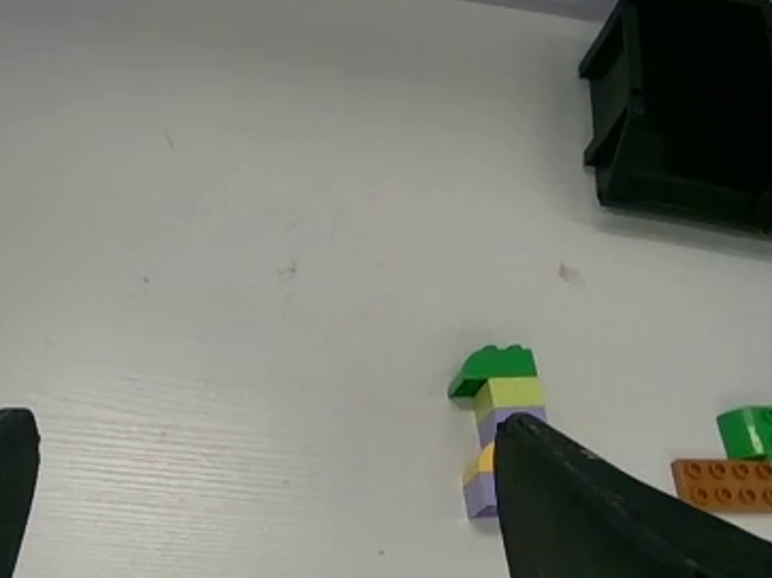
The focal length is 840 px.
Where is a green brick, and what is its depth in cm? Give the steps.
Pixel: (756, 431)
Edge pixels: (765, 406), (765, 459)
Size in pixels = 459 − 406 = 53 px
True size ≈ 3.3 cm
Depth = focal length × true size / size in pixels = 840 × 3.3 / 53 = 52.3 cm
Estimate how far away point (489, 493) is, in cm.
46.4
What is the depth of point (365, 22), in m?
0.663
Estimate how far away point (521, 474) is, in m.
0.130
